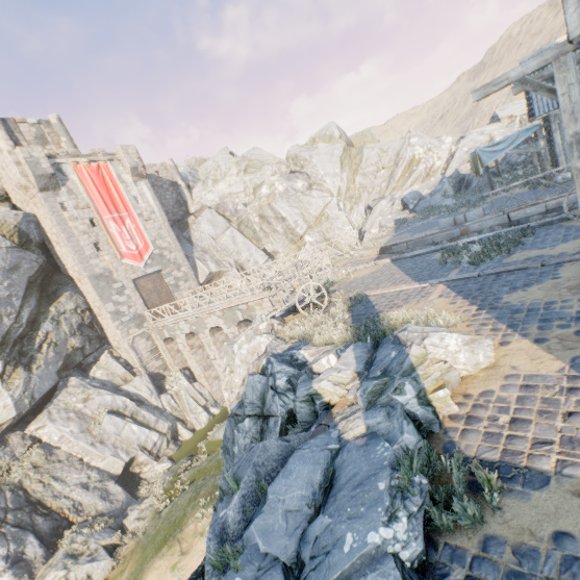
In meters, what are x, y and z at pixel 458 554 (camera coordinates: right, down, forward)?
(1.48, 2.32, 2.74)

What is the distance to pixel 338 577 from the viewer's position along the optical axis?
8.78ft

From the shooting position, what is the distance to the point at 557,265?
24.6ft

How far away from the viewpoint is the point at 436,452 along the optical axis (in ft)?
12.7

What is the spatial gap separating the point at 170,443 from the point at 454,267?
22611 millimetres

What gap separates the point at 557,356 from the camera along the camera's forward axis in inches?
181

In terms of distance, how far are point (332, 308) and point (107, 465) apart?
19501 millimetres

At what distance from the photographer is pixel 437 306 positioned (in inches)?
317

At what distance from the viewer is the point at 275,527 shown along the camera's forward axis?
349 cm

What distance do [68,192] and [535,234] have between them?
96.8 feet

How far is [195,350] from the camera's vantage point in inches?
1069

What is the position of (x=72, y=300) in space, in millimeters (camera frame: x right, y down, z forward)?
(-16264, 830, 25852)

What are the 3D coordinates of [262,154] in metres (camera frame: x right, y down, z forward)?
(-3.31, -17.24, 43.74)

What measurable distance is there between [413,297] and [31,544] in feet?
69.8

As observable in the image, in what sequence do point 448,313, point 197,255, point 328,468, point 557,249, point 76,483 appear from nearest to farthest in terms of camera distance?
point 328,468 → point 448,313 → point 557,249 → point 76,483 → point 197,255

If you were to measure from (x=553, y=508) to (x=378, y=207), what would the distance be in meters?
32.8

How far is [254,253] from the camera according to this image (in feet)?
121

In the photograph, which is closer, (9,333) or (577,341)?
(577,341)

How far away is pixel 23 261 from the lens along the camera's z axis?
23.8 meters

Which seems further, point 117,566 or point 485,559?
point 117,566

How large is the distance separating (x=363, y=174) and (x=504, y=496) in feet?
126

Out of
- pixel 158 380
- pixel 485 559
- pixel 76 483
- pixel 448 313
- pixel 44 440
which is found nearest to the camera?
pixel 485 559

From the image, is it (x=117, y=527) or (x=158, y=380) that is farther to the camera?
(x=158, y=380)
